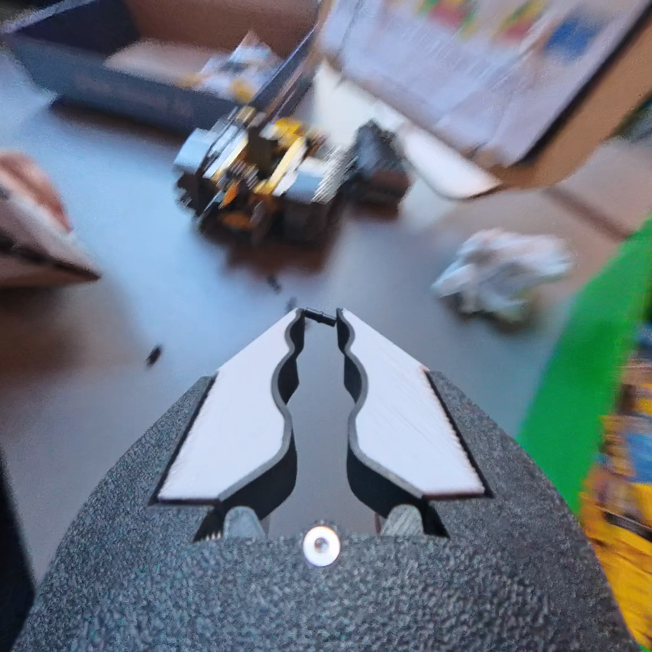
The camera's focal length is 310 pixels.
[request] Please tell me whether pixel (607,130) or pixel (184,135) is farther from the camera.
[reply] pixel (184,135)
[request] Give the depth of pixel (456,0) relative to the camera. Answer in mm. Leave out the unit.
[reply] 299
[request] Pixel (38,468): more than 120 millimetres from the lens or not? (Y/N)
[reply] Y
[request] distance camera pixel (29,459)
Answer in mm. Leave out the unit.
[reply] 212
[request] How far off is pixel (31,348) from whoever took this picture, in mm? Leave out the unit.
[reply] 256
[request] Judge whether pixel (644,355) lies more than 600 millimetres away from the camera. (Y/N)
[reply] N
